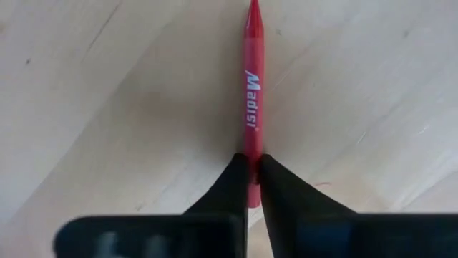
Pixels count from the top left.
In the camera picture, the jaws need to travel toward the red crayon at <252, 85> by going up.
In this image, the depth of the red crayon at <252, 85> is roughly 3.5 inches.
